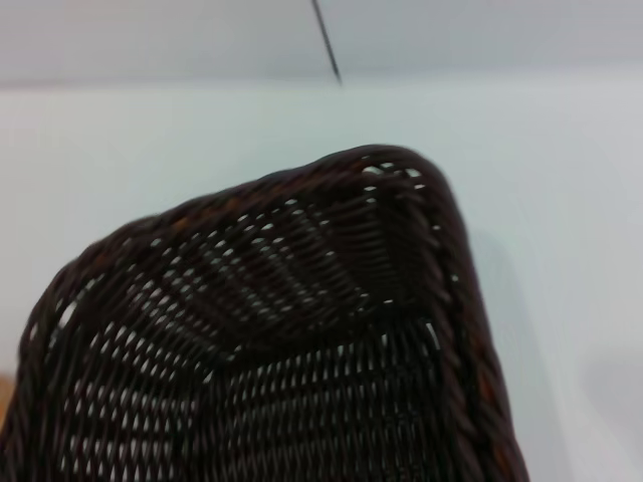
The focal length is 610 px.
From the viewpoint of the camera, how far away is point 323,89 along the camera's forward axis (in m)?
0.477

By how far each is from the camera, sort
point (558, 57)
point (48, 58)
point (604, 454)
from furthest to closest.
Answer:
1. point (48, 58)
2. point (558, 57)
3. point (604, 454)

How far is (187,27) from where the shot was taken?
0.456 meters

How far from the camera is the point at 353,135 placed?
18.20 inches

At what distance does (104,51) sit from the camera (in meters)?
0.494

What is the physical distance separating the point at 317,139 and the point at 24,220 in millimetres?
231

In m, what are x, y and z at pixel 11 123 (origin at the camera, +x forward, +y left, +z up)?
(0.531, 0.274, 0.103)

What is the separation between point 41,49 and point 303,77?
224 millimetres

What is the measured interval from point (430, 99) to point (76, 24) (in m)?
0.278

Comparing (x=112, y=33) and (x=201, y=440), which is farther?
(x=112, y=33)

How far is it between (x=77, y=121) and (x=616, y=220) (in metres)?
0.431

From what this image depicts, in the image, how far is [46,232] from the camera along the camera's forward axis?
457 millimetres

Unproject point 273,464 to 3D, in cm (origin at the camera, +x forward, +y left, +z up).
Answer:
(34.0, 3.0, -12.3)

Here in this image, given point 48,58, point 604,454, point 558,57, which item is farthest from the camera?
point 48,58

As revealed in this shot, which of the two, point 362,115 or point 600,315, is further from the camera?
point 362,115

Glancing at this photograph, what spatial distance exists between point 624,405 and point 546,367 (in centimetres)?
4.3

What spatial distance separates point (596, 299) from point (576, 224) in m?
0.053

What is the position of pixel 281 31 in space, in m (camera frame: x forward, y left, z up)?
(0.440, 0.033, 0.152)

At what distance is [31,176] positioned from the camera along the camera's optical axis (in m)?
0.493

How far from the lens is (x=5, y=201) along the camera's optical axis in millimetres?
480

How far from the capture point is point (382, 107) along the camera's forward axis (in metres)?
0.471

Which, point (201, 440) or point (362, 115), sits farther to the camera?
point (362, 115)

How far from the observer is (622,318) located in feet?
1.145
